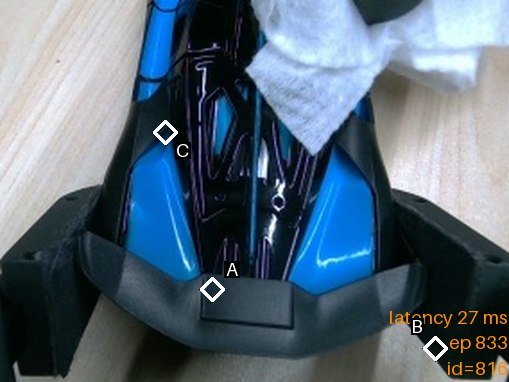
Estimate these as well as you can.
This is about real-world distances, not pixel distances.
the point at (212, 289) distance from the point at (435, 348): 4.3 cm.
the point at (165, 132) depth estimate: 8.0 cm.
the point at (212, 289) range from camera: 6.5 cm.
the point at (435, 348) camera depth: 7.6 cm.
